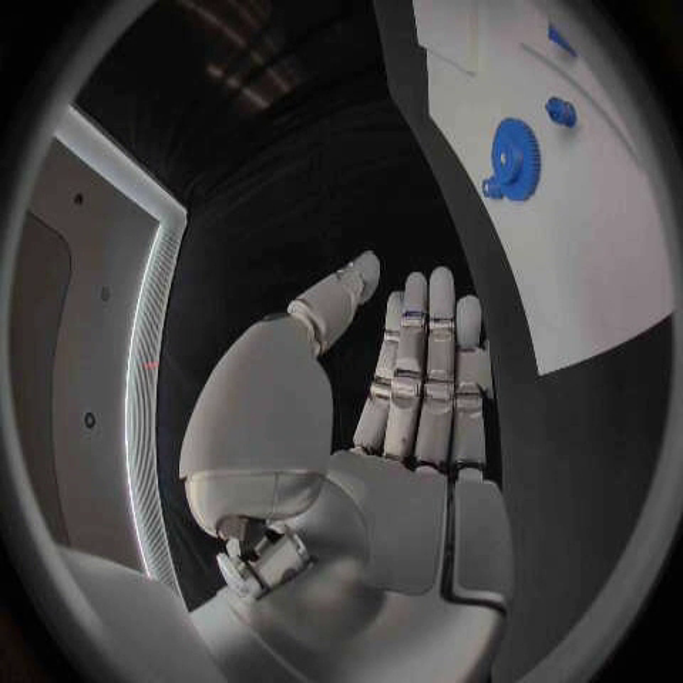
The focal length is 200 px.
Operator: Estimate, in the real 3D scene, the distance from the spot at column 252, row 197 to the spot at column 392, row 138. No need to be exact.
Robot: Approx. 772 mm
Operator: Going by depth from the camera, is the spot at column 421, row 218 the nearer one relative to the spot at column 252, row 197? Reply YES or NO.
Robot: YES
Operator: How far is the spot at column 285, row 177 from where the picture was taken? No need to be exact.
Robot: Approx. 846 mm
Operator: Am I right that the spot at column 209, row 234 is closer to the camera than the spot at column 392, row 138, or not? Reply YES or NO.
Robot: NO
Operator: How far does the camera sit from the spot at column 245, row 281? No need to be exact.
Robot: Approx. 830 mm
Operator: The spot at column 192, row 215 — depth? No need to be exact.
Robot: Approx. 1137 mm
